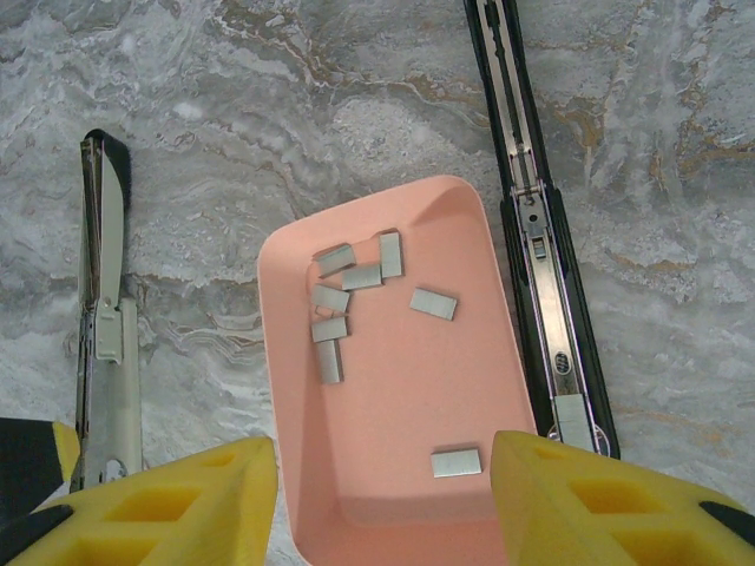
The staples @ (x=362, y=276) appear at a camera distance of 27.8 cm.
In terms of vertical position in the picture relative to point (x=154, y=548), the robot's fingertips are further up.
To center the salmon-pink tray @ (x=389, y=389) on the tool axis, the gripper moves 0.6 cm right and 9.7 cm down.
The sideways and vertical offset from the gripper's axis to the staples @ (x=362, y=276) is 1.0 cm left and 4.3 cm down.
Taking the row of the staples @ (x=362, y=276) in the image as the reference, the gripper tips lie below it.
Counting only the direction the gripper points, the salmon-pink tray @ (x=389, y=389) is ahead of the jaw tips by 14.6 cm.
